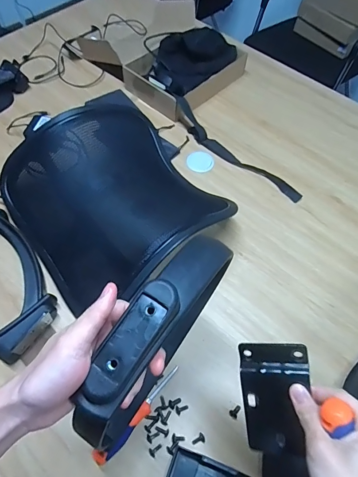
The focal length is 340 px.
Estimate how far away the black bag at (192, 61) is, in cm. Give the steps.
Edge pixels: (154, 79), (220, 33)
Physical span ≈ 22.7 cm
Span in the image = √((220 - 154)² + (79 - 33)²) = 80 px
Depth = focal length × physical span / span in the image = 340 × 22.7 / 80 = 96.5 cm
